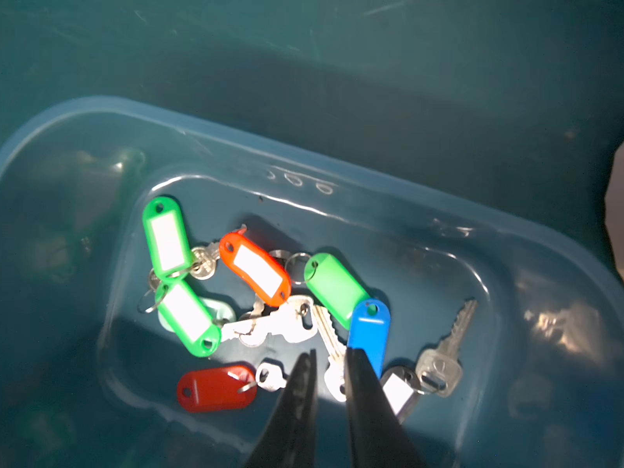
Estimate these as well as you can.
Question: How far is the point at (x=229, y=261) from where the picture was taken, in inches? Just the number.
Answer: 5.8

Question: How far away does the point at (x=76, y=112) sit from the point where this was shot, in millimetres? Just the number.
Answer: 100

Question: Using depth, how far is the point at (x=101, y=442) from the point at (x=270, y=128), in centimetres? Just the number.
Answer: 18.3

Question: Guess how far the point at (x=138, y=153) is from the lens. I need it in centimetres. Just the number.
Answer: 13.7

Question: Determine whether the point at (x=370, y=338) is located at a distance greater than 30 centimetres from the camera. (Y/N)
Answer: N

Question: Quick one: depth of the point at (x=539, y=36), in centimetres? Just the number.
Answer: 14.2

